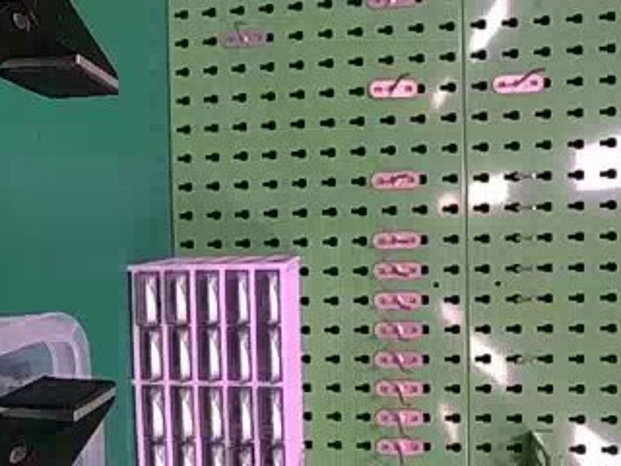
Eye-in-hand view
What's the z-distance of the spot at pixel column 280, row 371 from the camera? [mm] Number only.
562
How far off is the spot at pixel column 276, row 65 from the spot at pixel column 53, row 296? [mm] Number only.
492
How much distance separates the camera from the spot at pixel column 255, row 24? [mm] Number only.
712
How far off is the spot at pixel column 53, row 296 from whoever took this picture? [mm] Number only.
440
